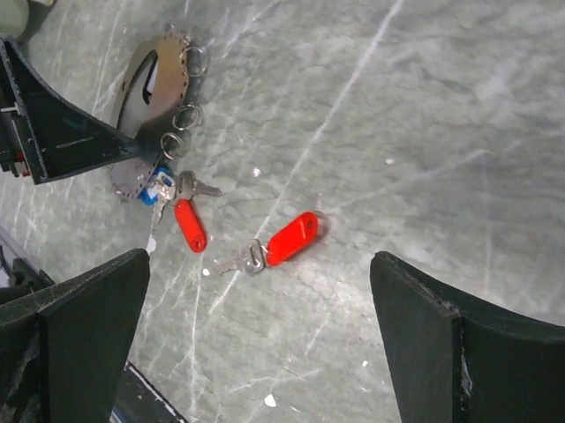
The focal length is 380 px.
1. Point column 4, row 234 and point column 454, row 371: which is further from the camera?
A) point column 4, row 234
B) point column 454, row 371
A
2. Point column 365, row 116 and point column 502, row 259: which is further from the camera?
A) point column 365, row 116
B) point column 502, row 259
A
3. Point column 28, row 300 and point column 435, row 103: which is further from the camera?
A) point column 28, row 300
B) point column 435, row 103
B
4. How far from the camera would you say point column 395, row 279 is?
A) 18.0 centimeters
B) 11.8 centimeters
B
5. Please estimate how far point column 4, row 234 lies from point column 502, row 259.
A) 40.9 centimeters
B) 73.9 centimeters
B
